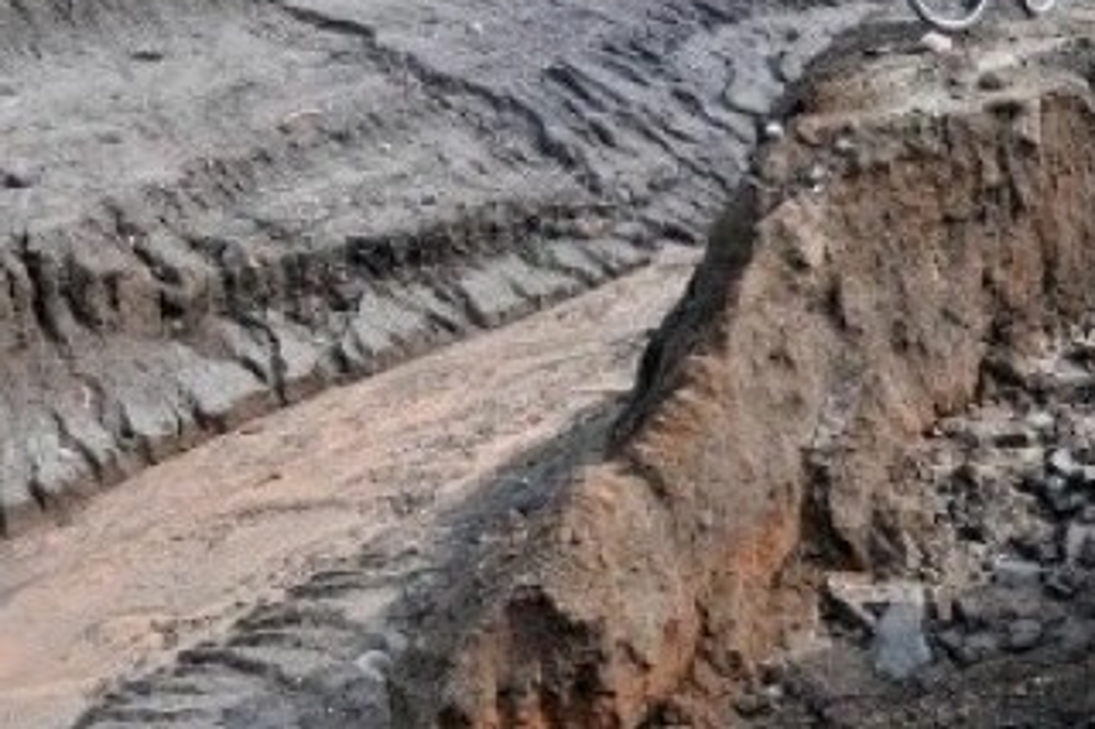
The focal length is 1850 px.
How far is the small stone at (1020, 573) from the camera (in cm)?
655.1
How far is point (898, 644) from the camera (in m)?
6.387
